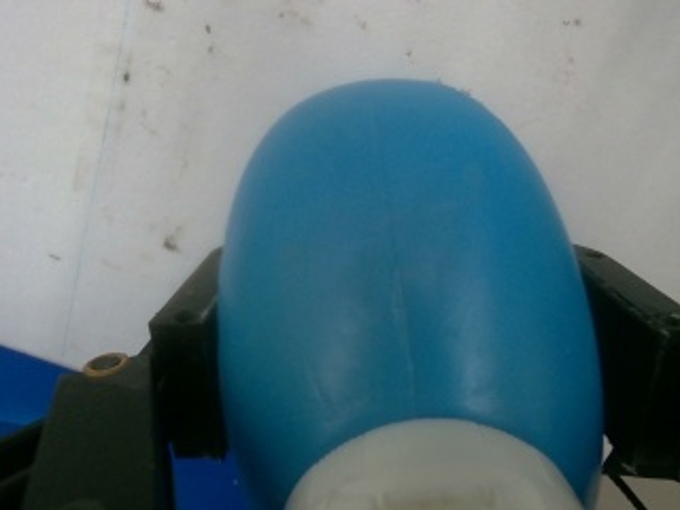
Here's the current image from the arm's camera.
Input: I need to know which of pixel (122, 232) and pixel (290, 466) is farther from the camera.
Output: I'd go with pixel (122, 232).
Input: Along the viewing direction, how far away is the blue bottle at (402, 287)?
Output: 6.9 cm, roughly.
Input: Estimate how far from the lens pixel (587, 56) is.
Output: The camera is 19.1 cm from pixel (587, 56).
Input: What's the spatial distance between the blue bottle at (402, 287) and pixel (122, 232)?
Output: About 19.2 cm, straight-line.
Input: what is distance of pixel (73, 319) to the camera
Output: It's roughly 23.8 cm from the lens.
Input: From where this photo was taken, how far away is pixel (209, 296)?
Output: I'd say 8.5 cm.
